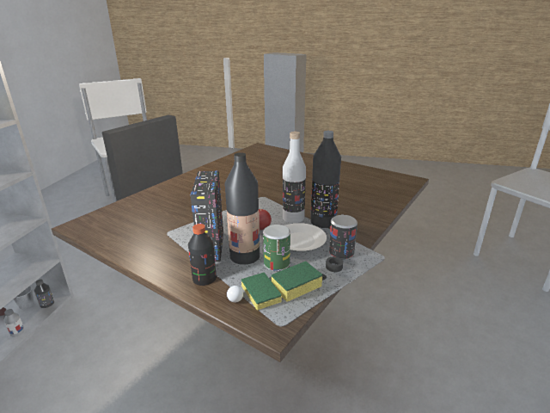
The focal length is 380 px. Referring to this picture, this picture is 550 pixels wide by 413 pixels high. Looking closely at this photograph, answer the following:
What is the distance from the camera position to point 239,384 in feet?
4.776

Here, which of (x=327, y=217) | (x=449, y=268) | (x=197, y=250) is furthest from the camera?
(x=449, y=268)

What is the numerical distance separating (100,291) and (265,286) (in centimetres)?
135.5

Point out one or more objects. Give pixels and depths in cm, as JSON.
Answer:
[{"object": "bottle", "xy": [202, 256], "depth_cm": 94.9}, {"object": "sponge", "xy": [261, 291], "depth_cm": 93.0}, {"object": "can", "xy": [277, 247], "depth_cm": 100.2}]

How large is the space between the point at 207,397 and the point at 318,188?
0.882m

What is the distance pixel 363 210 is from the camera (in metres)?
1.366

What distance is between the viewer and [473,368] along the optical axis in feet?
4.962

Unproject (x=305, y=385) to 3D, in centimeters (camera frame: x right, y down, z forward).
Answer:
(11.7, 68.3, 145.0)

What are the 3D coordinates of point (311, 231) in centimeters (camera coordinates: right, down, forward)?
(11.7, 8.1, 121.1)

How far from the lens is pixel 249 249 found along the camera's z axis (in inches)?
41.36

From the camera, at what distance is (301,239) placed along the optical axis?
1.180 m

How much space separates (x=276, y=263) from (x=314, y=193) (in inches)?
11.89

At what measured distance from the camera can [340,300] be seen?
1.876 meters

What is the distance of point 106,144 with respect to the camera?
6.772ft

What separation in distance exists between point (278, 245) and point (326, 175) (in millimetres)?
301

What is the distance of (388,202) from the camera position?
1421 mm

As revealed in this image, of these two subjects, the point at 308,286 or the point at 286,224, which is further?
the point at 286,224
